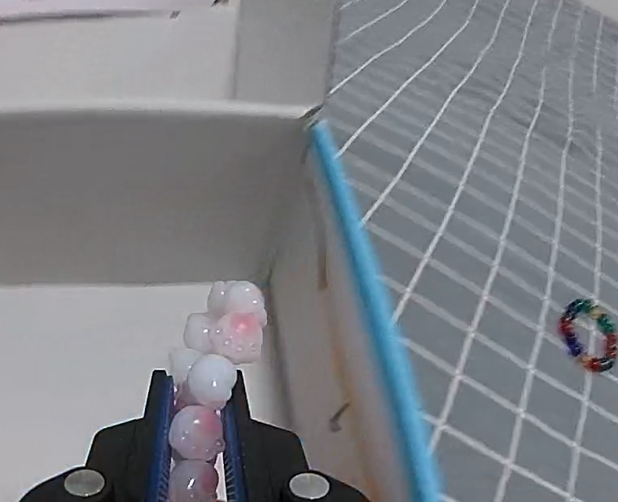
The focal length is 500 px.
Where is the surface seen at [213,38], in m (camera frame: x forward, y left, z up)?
(0.395, 0.074, 0.181)

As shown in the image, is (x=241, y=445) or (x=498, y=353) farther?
(x=498, y=353)

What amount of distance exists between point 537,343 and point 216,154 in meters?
0.250

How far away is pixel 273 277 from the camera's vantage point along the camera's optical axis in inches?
11.07

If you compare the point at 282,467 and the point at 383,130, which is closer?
the point at 282,467

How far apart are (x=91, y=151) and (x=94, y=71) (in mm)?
222

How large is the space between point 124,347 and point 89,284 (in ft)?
0.148

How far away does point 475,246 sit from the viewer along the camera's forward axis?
36.9 centimetres

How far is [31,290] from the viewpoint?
24.9 centimetres

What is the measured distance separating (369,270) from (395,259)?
0.579ft

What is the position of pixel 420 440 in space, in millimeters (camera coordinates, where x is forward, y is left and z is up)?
(131, -33, -52)

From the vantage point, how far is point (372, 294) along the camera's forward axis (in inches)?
6.25

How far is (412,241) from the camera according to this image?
0.354m

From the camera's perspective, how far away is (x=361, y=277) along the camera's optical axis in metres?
0.163

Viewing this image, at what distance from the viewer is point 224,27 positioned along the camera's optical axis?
1.296 feet

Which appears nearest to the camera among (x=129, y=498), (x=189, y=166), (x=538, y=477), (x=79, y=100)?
(x=129, y=498)

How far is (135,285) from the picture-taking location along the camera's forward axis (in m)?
0.270

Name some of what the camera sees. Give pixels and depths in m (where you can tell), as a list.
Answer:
- grey checked bed cover (554,125): 0.569 m
- multicoloured bracelet (589,335)
- pink-white bead bracelet (212,377)
